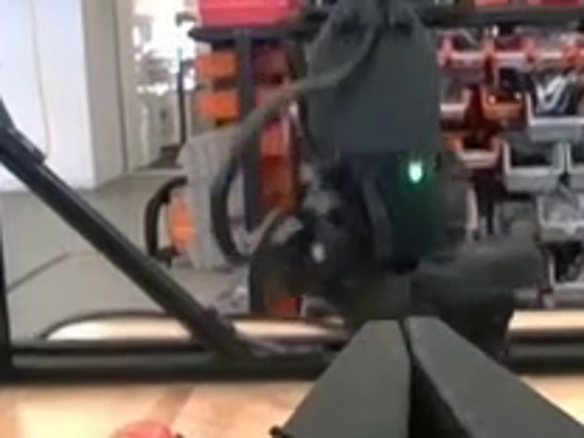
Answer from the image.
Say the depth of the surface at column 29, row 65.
5.07 metres.
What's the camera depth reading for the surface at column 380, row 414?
0.08 metres.
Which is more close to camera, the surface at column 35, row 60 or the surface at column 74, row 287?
The surface at column 74, row 287.
